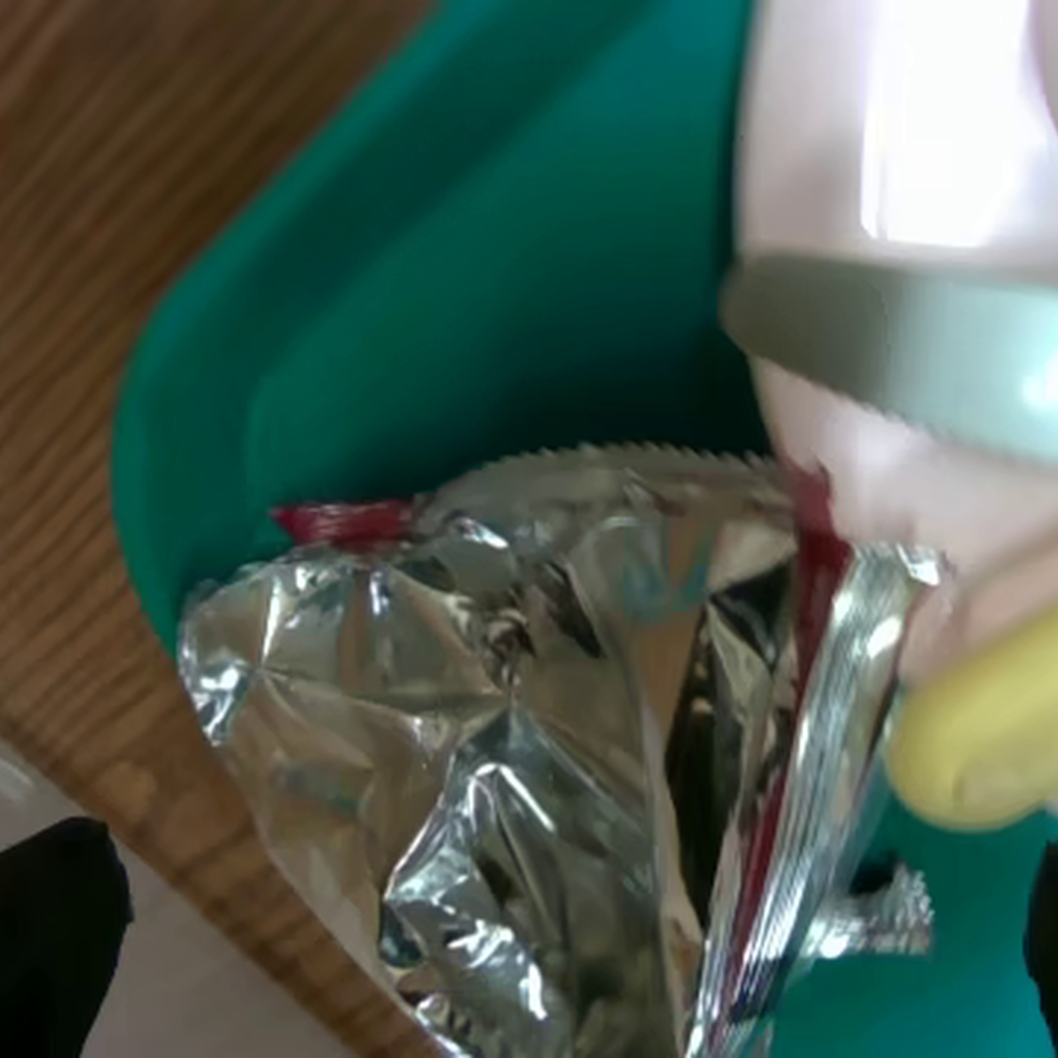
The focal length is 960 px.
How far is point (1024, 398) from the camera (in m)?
0.10
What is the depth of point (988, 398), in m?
0.10
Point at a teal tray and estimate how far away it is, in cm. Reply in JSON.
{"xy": [436, 318], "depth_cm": 14.0}
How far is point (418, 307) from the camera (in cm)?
14.0
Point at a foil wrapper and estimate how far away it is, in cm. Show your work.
Position in the image: (539, 689)
Endpoints: (221, 752), (877, 752)
Apparent span = 877 - 221 = 656 px
Actual span ≈ 9.3 cm
Distance from the camera = focal length * actual span / apparent span = 960 * 9.3 / 656 = 13.6 cm
